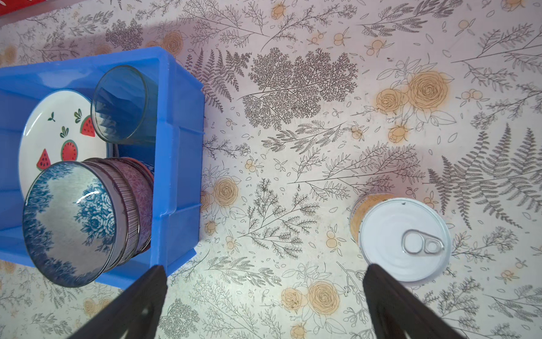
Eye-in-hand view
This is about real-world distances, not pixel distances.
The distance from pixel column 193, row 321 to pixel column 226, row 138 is 26.0 centimeters.
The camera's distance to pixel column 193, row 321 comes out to 31.2 centimeters.
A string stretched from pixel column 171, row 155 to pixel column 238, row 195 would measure 11.4 centimeters.
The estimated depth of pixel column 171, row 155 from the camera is 20.7 centimeters.
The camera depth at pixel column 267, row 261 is 28.6 centimeters.
